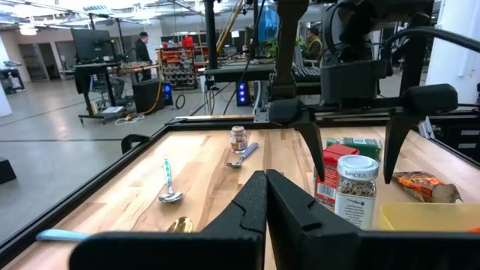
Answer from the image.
gripper lateral delta to the metal spoon at [235, 165] ... Left: 2.5 cm
gripper lateral delta to the white round lid ... Right: 11.9 cm
gripper lateral delta to the light-blue handle at [54, 235] ... Left: 28.0 cm
